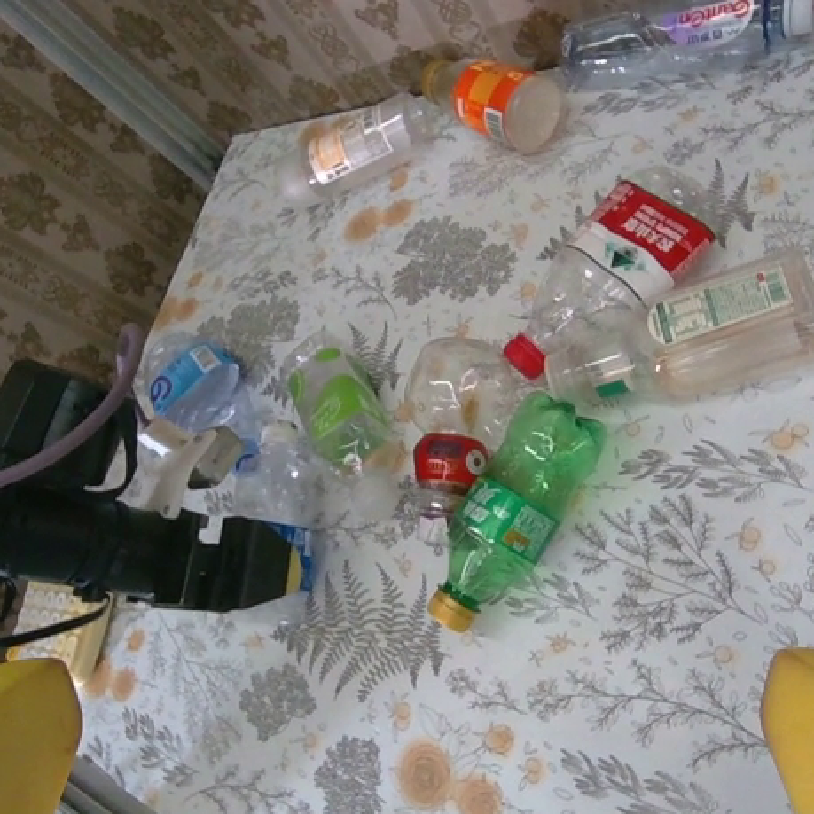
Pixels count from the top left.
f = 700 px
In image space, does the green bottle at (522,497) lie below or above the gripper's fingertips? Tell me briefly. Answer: The green bottle at (522,497) appears above the gripper's fingertips in the image.
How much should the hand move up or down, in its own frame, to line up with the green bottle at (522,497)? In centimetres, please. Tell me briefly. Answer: Go 14.7 centimeters down.
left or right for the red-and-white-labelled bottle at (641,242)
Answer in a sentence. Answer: To center on the red-and-white-labelled bottle at (641,242), the arm must translate right.
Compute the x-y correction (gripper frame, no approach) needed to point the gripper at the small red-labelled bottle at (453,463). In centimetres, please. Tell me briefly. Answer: Shift 2.8 centimeters to the right and 14.9 centimeters down.
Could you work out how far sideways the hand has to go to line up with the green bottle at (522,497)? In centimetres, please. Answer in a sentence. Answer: Compared with the fingertips, the green bottle at (522,497) sits off to the side by 6.8 centimeters to the right.
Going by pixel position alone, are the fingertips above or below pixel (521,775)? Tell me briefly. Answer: The fingertips appear above pixel (521,775) in the photo.
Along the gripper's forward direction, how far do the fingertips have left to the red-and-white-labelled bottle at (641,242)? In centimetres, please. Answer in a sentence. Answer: The axial distance from the jaws to the red-and-white-labelled bottle at (641,242) is 40.7 centimeters.
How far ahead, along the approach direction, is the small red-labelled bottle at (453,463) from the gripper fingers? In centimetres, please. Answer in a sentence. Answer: The forward distance from the fingertips along the tool axis to the small red-labelled bottle at (453,463) is 34.2 centimeters.
